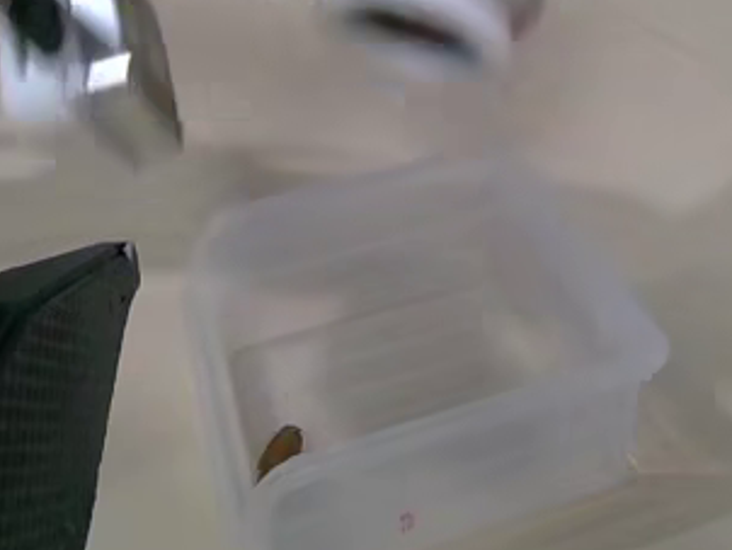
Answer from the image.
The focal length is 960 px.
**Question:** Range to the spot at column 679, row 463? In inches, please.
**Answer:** 9.7

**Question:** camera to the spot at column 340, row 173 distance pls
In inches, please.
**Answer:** 14.3

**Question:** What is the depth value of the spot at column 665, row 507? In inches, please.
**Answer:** 9.3

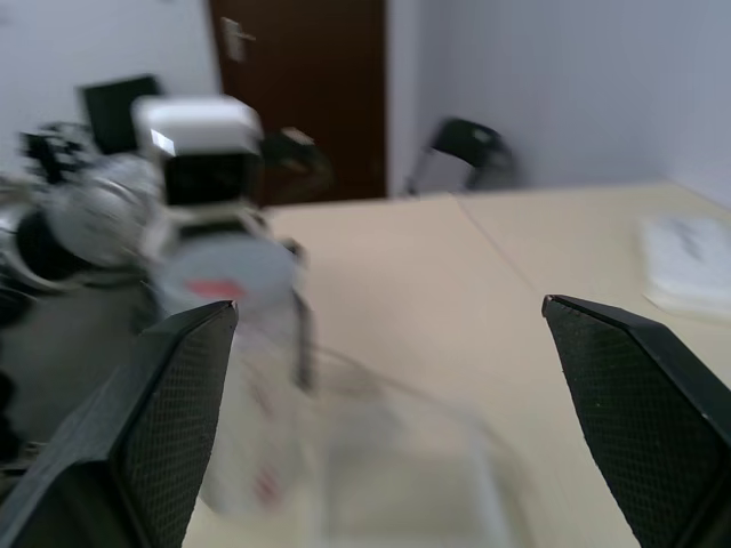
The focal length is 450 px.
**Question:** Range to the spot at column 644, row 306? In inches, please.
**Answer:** 18.4

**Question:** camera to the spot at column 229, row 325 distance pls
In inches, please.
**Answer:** 3.8

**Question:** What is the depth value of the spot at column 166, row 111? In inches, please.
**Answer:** 7.5

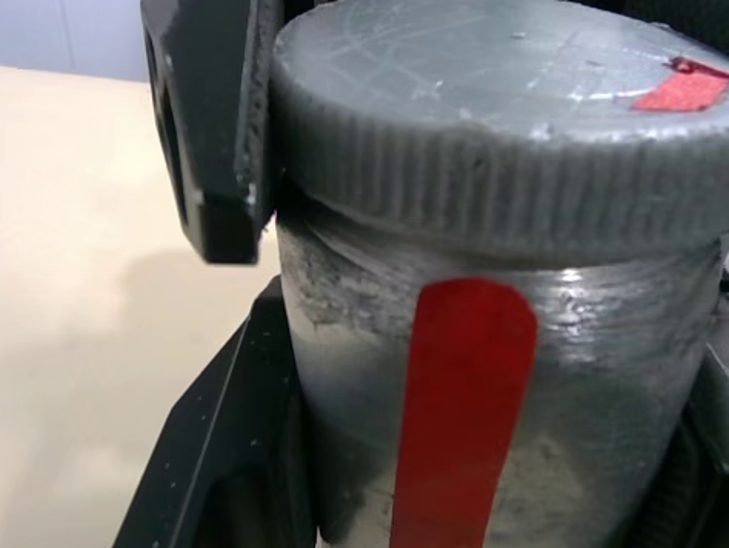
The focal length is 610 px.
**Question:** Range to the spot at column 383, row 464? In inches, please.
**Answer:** 2.4

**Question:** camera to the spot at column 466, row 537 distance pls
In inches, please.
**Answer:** 2.4

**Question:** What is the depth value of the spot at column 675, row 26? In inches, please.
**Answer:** 2.9

